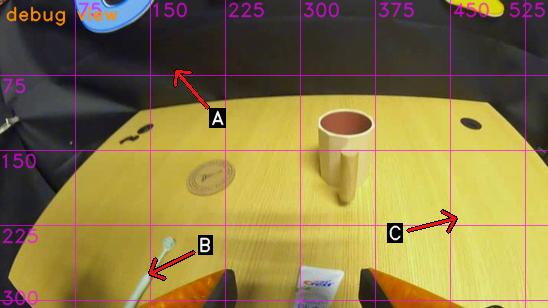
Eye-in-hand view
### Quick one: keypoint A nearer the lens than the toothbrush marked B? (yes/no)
No

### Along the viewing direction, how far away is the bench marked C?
25.1cm

